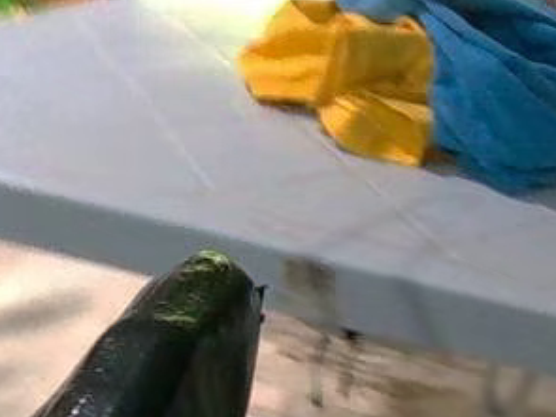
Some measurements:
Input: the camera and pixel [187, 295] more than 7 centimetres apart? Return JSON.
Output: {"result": true}
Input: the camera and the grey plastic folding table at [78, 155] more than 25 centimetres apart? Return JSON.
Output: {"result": true}
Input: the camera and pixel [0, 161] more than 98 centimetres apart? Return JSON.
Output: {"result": false}
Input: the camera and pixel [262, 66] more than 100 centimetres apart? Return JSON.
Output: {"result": false}
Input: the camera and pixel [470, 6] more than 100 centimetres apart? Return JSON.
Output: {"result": false}
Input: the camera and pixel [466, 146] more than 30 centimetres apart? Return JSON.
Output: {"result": true}
